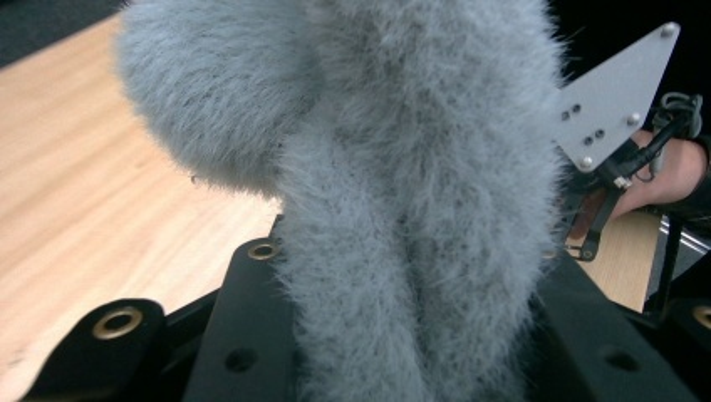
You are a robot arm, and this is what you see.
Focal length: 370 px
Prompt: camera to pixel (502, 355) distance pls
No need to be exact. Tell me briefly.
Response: Pixel (502, 355) appears at a camera distance of 60 millimetres.

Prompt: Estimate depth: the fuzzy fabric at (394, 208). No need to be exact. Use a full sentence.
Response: Seen from the camera, the fuzzy fabric at (394, 208) lies at a depth of 64 millimetres.

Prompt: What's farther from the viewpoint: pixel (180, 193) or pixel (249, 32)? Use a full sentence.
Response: Of pixel (180, 193) and pixel (249, 32), the one sitting further away is pixel (180, 193).

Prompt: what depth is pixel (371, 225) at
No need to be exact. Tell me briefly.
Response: The distance between the lens and pixel (371, 225) is 63 millimetres.

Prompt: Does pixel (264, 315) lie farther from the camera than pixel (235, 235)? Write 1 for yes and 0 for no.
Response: 0

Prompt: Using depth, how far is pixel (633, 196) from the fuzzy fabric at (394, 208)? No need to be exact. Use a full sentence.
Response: The distance from pixel (633, 196) to the fuzzy fabric at (394, 208) is 276 millimetres.

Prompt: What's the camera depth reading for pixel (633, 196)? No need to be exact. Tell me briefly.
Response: Pixel (633, 196) lies at roughly 261 millimetres from the camera.

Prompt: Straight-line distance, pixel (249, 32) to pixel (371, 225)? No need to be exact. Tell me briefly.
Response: The 3D distance between pixel (249, 32) and pixel (371, 225) comes to 45 millimetres.

